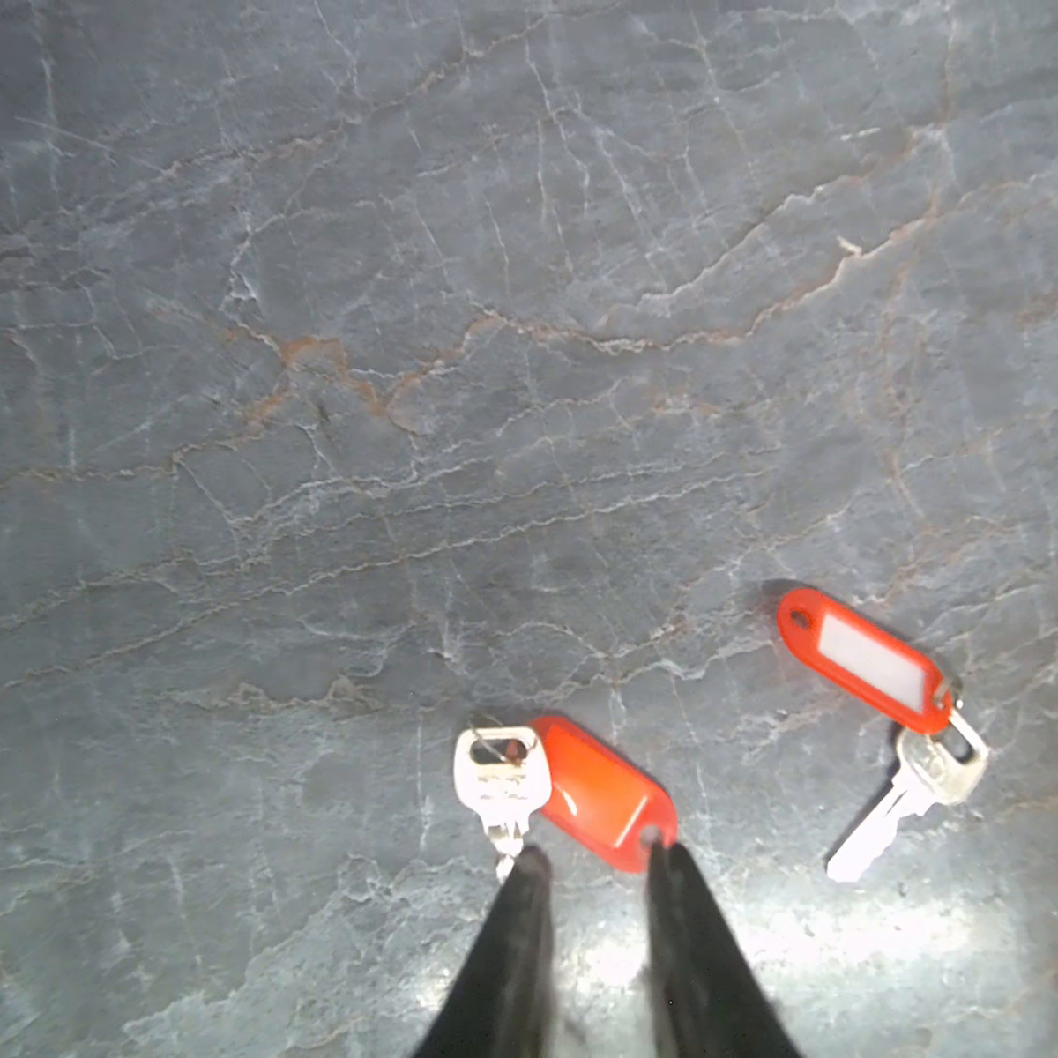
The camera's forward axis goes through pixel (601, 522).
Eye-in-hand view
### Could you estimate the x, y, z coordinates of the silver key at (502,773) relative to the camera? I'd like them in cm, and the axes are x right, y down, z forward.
(-2.4, 5.7, 15.0)

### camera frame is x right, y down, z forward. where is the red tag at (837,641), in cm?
(6.1, 2.6, 15.2)

